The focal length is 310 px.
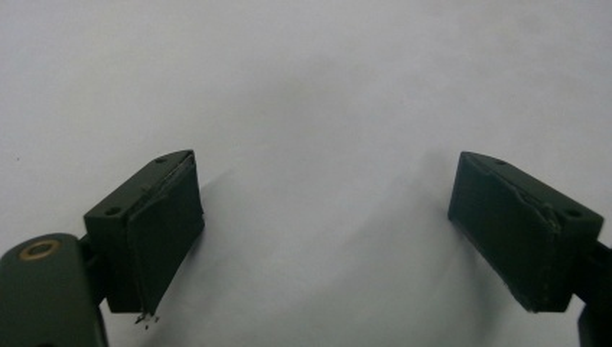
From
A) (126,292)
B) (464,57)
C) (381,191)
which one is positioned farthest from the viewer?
(464,57)

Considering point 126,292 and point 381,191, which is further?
point 381,191

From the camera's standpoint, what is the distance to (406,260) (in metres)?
0.098

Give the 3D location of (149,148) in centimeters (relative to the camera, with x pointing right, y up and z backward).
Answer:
(-5.6, 0.9, -11.2)

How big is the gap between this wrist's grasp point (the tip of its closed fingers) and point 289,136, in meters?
0.026

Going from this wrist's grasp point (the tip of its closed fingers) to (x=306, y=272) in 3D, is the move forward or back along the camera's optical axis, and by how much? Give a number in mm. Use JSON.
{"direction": "back", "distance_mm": 18}

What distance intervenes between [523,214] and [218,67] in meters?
0.116

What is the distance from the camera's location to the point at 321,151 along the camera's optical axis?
11.3cm

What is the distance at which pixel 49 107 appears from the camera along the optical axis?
11.8cm

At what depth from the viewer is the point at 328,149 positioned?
0.373 ft

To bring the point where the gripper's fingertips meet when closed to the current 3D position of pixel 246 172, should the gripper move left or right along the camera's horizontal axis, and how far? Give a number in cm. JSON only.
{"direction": "left", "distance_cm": 3.0}

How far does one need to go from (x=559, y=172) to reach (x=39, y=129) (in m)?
0.189

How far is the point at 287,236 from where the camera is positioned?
0.100 metres

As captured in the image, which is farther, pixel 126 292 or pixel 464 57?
pixel 464 57

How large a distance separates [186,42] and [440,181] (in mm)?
117

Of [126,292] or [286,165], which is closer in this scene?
[126,292]

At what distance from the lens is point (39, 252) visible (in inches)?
2.39

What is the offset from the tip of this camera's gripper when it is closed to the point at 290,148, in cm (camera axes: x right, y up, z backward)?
(-1.5, 1.7, 0.0)

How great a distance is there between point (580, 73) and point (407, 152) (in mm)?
88

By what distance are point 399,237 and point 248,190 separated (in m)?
0.052

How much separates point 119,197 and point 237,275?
0.043m

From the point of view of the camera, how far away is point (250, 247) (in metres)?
0.098

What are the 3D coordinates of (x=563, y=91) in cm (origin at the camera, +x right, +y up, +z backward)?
(10.5, 3.3, -12.7)

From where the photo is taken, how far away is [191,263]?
0.096m

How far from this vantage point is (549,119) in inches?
4.77

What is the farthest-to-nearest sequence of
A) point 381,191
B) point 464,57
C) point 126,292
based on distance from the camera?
point 464,57 → point 381,191 → point 126,292

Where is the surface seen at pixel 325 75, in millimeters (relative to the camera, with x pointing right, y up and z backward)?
(8, 40, -128)
